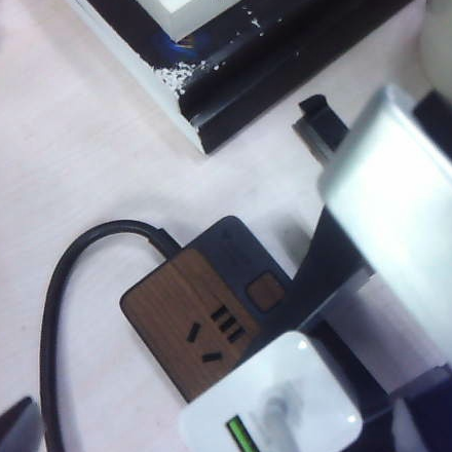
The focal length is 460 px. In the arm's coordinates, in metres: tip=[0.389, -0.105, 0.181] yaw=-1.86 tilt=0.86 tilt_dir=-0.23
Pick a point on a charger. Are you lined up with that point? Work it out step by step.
Charger: pixel (273, 407)
Spot straight below the gripper: (238, 400)
Offset right in the image ≈ 0.011 m
Offset up in the image ≈ -0.002 m
Image right, in the arm's axes = (cos(yaw), sin(yaw)) = (cos(-1.86), sin(-1.86)) = (-0.285, -0.958)
Image up, in the arm's axes = (-sin(yaw), cos(yaw)) = (0.958, -0.285)
Move = offset right × image right + offset up × image up = 0.011 × (-0.285, -0.958) + (-0.002) × (0.958, -0.285) = (-0.005, -0.010) m
Goal = tip + move = (0.389, -0.105) + (-0.005, -0.010) = (0.384, -0.115) m
Length of the move = √((-0.005)² + (-0.010)²) = 0.011 m
Lined up (within 0.02 m)? 0.011 < 0.02, so yes
